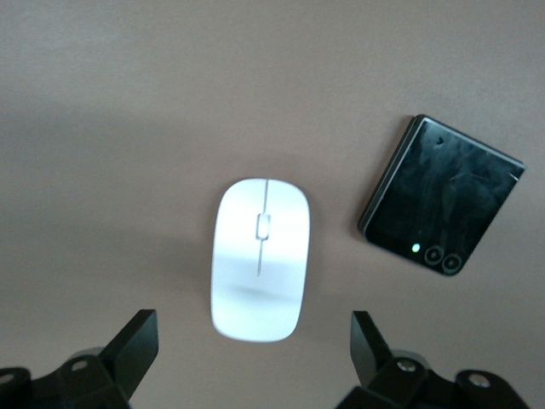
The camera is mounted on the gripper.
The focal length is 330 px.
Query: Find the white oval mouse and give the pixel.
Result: (260, 260)
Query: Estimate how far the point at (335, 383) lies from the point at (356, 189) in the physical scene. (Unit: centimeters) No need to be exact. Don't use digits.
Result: fifteen centimetres
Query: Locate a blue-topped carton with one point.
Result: not in view
